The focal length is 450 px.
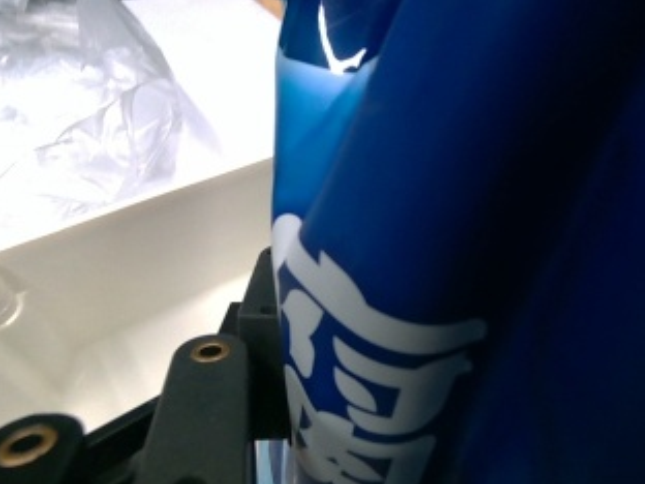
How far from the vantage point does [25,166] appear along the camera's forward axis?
23.8 centimetres

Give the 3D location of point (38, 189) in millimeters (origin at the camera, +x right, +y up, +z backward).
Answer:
(-150, 28, -238)

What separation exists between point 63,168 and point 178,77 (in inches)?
8.22

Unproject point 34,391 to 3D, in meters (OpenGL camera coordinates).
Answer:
(-0.125, -0.065, -0.196)

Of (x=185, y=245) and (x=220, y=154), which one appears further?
(x=220, y=154)

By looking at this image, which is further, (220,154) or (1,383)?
(220,154)

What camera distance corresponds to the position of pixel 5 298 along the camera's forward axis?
6.91 inches

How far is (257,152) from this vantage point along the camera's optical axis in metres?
0.36

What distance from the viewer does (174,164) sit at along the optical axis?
1.044 ft

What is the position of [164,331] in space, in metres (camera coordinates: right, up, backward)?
(-0.084, -0.048, -0.240)

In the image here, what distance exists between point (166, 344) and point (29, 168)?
0.385 feet

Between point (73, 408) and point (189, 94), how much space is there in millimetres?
282

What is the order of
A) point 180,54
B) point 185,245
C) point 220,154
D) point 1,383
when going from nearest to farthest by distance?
point 1,383
point 185,245
point 220,154
point 180,54

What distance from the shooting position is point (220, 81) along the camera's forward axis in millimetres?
419

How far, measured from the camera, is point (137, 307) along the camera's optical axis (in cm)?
23.2

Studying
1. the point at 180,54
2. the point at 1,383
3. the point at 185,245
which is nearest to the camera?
the point at 1,383

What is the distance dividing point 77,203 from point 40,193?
0.061 feet

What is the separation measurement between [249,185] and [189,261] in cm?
5.1

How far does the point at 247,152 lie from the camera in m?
0.35

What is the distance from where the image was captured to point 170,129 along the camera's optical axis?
281 mm

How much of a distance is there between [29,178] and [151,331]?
10.3 centimetres

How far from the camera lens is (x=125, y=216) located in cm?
19.5

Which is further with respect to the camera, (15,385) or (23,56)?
(23,56)
